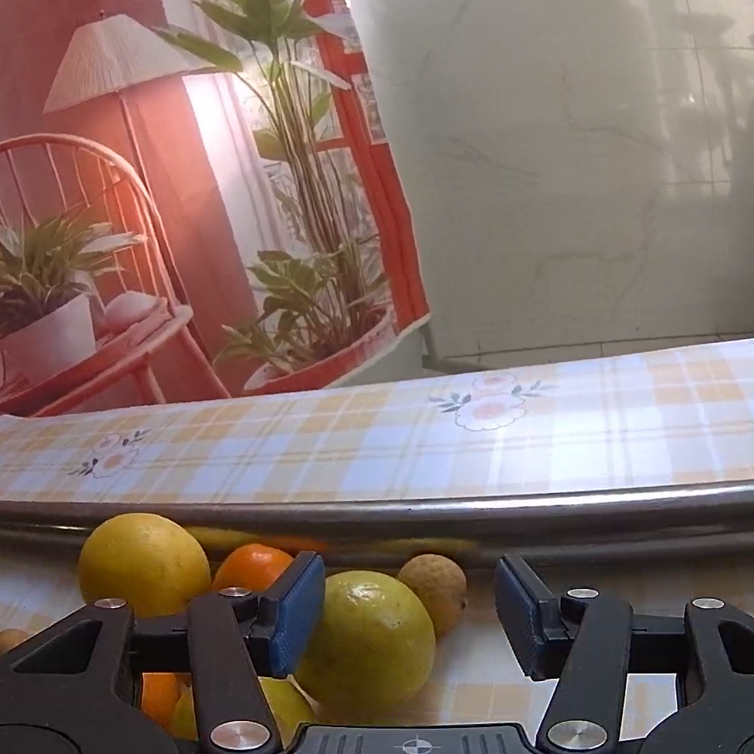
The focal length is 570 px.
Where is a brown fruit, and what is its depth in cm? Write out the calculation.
Location: (434, 577)
Opposite edges: (417, 556), (460, 618)
Size in pixels = sqrt((460 - 417)^2 + (618 - 556)^2) = 75 px
Physical size: about 2.6 cm
Distance = focal length * physical size / size in pixels = 570 * 2.6 / 75 = 19.8 cm
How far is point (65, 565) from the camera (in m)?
0.281
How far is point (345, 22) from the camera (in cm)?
85.2
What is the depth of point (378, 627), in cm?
15.7
